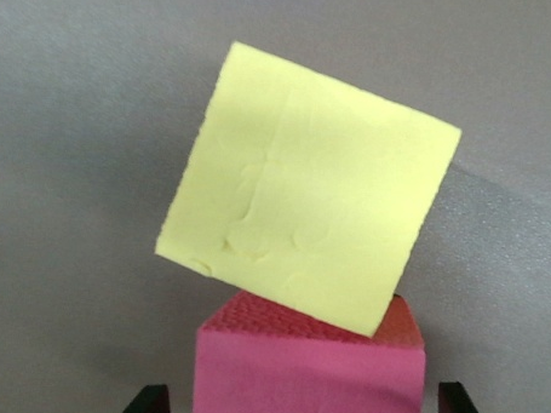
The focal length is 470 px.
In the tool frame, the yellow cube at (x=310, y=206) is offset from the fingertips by 4 millimeters to the right, 68 millimeters up and 39 millimeters back.
